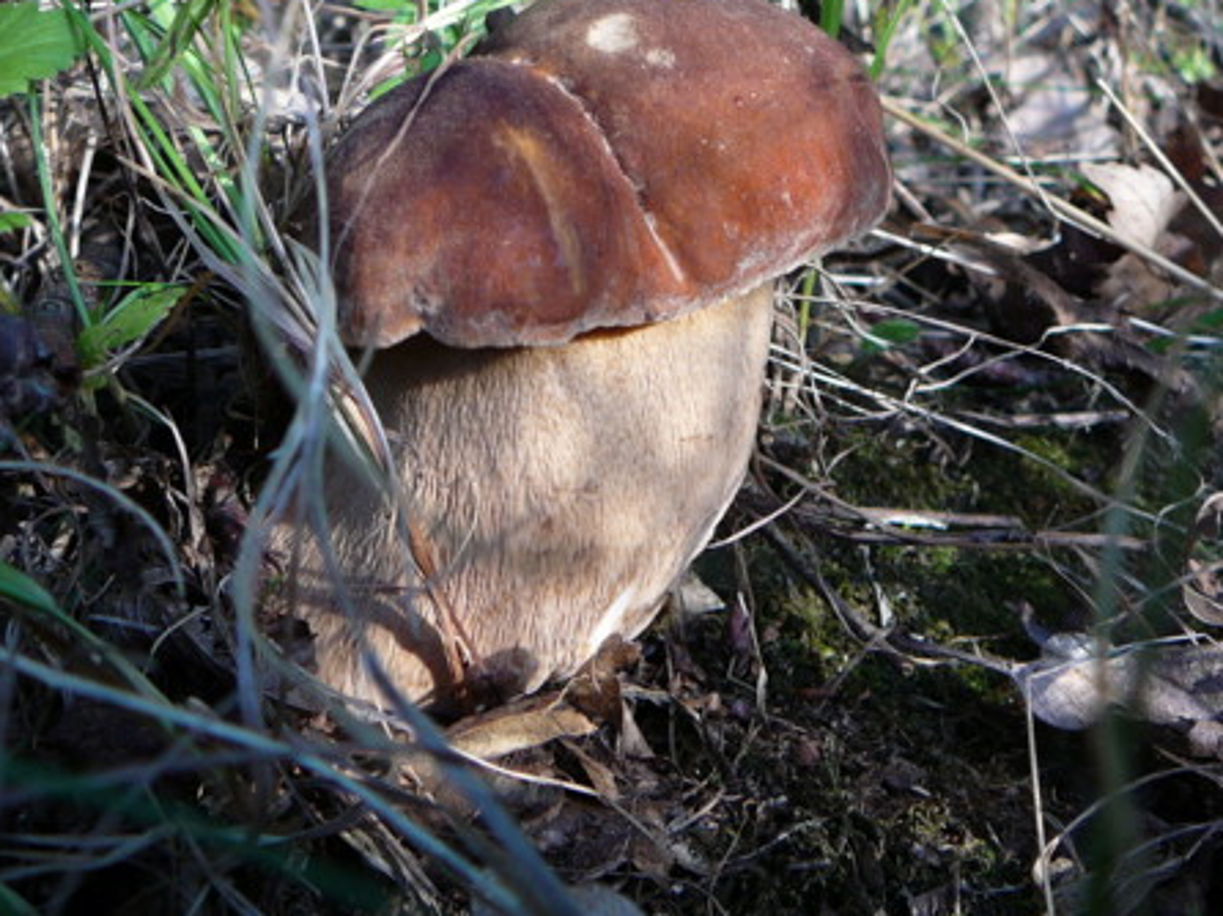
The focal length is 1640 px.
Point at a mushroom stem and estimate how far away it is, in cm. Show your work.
Location: (530, 503)
Edge pixels: (316, 656), (771, 316)
Apparent size = sqrt((771 - 316)**2 + (656 - 316)**2) = 568 px
True size ~ 9.5 cm
Distance from the camera = focal length * true size / apparent size = 1640 * 9.5 / 568 = 27.4 cm
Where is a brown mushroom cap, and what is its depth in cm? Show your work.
Location: (601, 171)
Edge pixels: (333, 237), (876, 100)
Apparent size = sqrt((876 - 333)**2 + (237 - 100)**2) = 560 px
True size ~ 8.6 cm
Distance from the camera = focal length * true size / apparent size = 1640 * 8.6 / 560 = 25.2 cm
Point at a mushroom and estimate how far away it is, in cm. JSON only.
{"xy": [566, 324], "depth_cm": 24.7}
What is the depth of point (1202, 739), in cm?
27.5
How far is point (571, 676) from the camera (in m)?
0.28
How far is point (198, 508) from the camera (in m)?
0.28
